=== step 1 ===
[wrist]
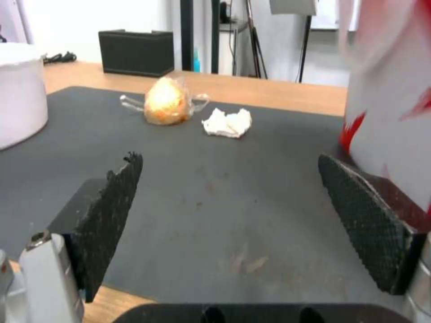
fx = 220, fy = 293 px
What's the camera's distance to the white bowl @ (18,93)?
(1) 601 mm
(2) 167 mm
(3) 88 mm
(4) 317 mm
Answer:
4
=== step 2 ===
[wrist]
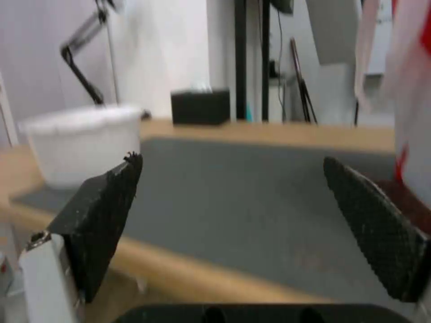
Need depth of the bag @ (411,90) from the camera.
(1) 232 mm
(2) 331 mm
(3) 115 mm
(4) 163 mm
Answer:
1
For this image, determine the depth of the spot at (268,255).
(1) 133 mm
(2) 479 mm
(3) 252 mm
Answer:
3
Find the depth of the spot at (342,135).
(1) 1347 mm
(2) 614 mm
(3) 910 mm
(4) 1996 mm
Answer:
2
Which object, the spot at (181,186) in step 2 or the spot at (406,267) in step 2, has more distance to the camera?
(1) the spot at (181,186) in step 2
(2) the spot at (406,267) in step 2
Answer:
1
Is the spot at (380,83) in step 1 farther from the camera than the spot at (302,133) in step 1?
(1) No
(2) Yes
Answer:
1
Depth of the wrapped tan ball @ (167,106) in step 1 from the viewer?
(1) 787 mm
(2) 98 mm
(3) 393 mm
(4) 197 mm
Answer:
3
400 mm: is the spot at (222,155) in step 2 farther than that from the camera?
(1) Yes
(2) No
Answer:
1
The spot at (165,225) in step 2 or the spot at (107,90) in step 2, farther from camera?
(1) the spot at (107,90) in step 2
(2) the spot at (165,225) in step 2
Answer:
1
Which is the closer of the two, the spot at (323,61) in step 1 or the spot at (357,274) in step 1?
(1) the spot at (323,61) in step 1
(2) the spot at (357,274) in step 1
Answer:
2
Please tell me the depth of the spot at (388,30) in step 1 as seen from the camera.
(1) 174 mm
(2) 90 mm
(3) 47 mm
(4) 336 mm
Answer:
1
